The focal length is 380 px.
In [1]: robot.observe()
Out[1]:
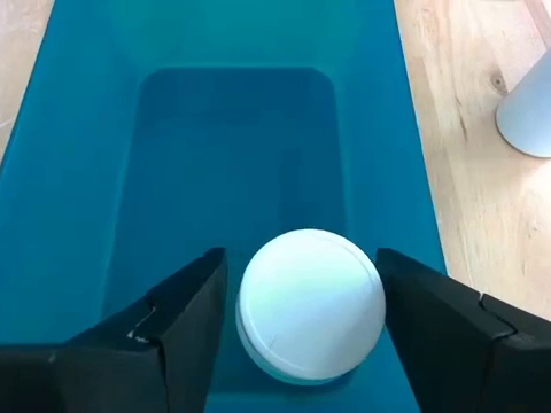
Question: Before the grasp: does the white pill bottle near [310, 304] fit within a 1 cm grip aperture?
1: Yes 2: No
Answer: 2

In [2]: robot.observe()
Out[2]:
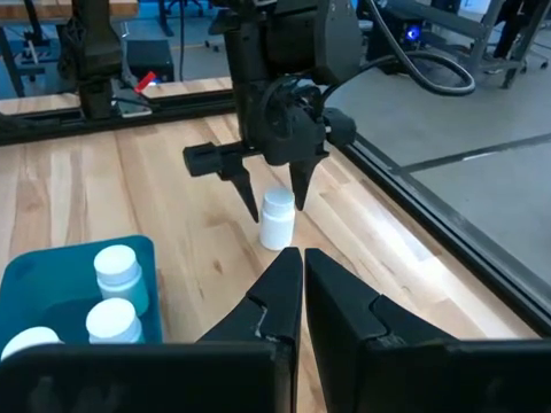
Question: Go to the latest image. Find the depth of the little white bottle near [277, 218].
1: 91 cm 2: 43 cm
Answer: 2

